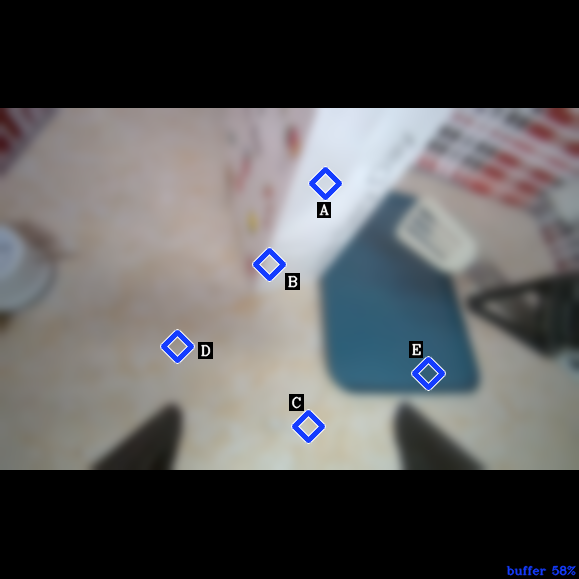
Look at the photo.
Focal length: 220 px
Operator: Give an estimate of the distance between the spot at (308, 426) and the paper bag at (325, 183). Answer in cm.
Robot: 26.6
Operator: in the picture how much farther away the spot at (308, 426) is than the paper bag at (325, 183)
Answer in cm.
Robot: 11.0
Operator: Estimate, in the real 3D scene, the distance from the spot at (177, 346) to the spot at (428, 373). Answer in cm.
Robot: 37.4
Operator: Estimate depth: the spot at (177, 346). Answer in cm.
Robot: 27.8
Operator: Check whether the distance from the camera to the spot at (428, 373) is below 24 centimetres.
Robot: no
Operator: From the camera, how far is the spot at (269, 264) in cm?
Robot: 25.8
